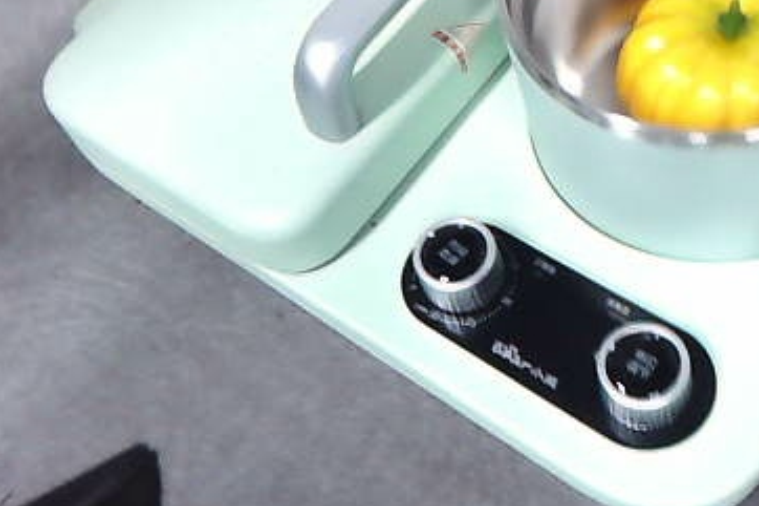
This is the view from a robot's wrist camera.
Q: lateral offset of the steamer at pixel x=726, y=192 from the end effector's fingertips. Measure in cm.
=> right 7.4
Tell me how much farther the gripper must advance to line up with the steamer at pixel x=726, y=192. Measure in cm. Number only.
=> 20.1
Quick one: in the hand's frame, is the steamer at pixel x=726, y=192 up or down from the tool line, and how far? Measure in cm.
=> down 2.6
